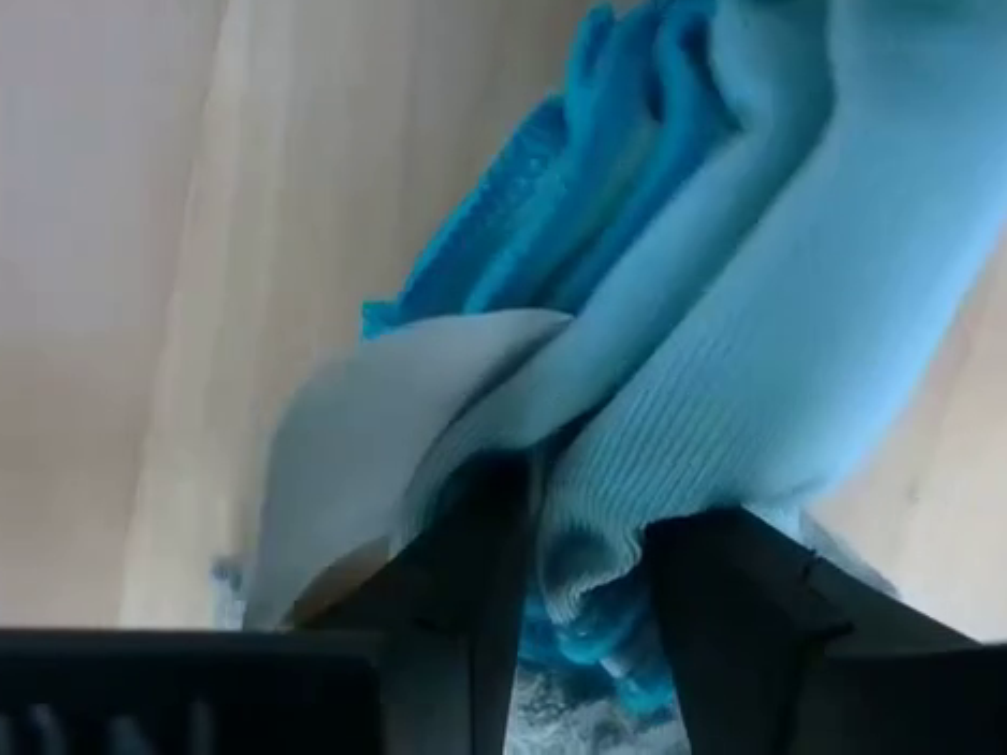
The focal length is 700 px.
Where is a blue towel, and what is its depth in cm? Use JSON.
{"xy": [720, 387], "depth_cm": 8.2}
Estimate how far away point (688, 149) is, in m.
0.09
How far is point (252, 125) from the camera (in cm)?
9.3
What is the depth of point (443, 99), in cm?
9.9
